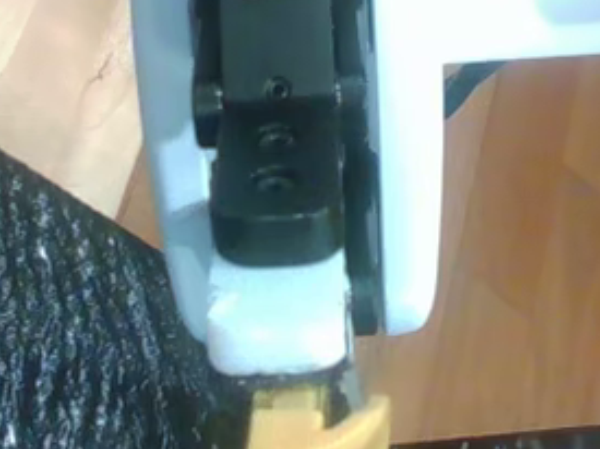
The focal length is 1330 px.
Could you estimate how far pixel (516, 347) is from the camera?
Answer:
About 208.9cm
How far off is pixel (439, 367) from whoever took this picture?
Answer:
About 195.9cm
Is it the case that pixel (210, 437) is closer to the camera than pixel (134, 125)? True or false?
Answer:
True
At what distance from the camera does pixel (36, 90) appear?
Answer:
About 66.8cm
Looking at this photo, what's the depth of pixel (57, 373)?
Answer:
About 54.2cm
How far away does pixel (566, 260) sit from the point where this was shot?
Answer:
About 222.0cm
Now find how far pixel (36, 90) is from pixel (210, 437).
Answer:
About 20.3cm
